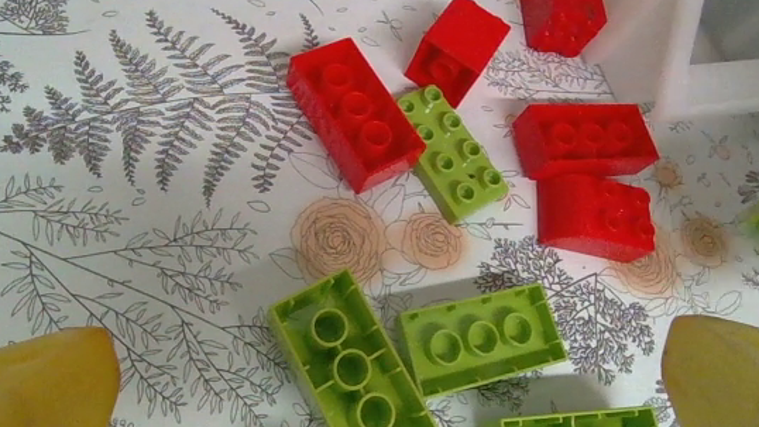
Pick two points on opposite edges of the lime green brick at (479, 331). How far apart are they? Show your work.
Physical size: about 3.1 cm
Opposite edges: (472, 299), (491, 381)
Size in pixels = sqrt((491 - 472)^2 + (381 - 299)^2) = 84 px
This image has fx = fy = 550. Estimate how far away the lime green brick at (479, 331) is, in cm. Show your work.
Distance from the camera = focal length * physical size / size in pixels = 550 * 3.1 / 84 = 20.3 cm
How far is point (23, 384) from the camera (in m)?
0.072
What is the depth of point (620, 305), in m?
0.248
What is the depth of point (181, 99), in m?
0.240
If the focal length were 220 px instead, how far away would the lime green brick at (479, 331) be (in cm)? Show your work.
Distance from the camera = focal length * physical size / size in pixels = 220 * 3.1 / 84 = 8.1 cm
